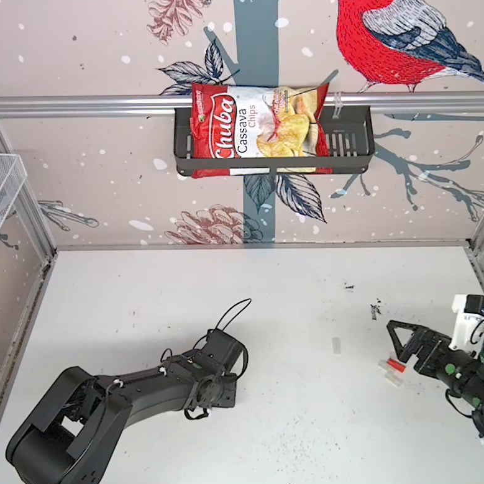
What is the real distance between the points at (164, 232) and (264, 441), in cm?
63.5
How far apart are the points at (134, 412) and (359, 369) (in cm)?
60.3
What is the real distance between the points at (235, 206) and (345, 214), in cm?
29.5
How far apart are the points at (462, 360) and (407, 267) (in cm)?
55.4
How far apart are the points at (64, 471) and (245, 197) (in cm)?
84.4
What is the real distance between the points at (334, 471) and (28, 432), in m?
0.584
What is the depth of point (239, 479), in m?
0.848
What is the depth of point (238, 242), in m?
1.274
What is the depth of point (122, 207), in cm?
118.0
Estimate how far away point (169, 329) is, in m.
1.070
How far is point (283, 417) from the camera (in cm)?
92.4
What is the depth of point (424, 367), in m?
0.688
